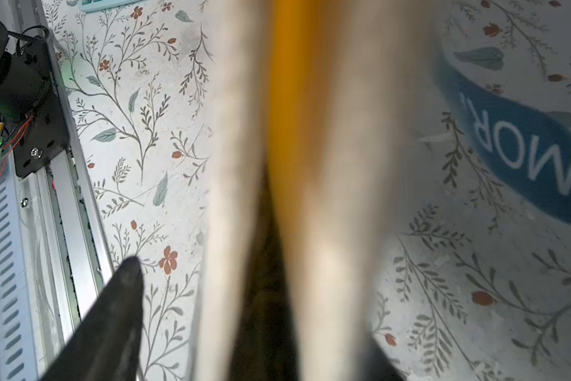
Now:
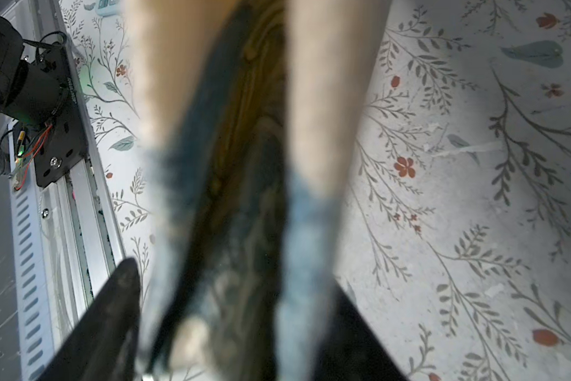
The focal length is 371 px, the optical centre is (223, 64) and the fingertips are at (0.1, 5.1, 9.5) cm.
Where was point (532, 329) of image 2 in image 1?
[472, 292]
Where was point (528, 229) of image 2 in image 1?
[471, 208]
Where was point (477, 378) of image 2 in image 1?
[425, 336]
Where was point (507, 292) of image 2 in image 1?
[452, 261]
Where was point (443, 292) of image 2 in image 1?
[399, 263]
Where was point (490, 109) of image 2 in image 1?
[443, 105]
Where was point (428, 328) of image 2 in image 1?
[385, 295]
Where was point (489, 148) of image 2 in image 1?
[441, 139]
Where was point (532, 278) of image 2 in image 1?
[473, 249]
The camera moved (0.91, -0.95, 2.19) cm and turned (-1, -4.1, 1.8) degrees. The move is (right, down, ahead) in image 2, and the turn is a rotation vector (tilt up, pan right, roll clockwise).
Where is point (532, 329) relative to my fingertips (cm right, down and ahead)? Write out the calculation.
Same point in image 1: (472, 292)
Lens distortion: small
Corrected for the turn = (472, 292) rotated by (1, 4.1, -1.8) degrees = (517, 286)
Disparity in y = 286 - 329 = -43 px
Pixels from centre = 286 - 64 = 222 px
Depth = (focal length · move down - pixels from centre · move ahead) / disparity = (371 · (-0.95) - 222 · 2.19) / (-43) = (-352.45 - 486.18) / (-43) = -838.63 / (-43) = 19.5 cm
Right of the camera ≈ 16.4 cm
Down from the camera ≈ 13.0 cm
From the fingertips = (right, down, depth) - fingertips = (16.4, 13.0, 19.5) - (0.1, 5.1, 9.5) = (16.3, 7.9, 10.0) cm
Between the fingers? no
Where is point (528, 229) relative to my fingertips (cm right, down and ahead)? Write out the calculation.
Same point in image 1: (471, 208)
Lens distortion: small
Corrected for the turn = (471, 208) rotated by (1, 4.1, -1.8) degrees = (514, 199)
Disparity in y = 199 - 229 = -30 px
Pixels from centre = 199 - 64 = 135 px
Depth = (focal length · move down - pixels from centre · move ahead) / disparity = (371 · (-0.95) - 135 · 2.19) / (-30) = (-352.45 - 295.65) / (-30) = -648.1 / (-30) = 21.6 cm
Right of the camera ≈ 17.9 cm
Down from the camera ≈ 9.0 cm
From the fingertips = (right, down, depth) - fingertips = (17.9, 9.0, 21.6) - (0.1, 5.1, 9.5) = (17.8, 3.9, 12.1) cm
Between the fingers? no
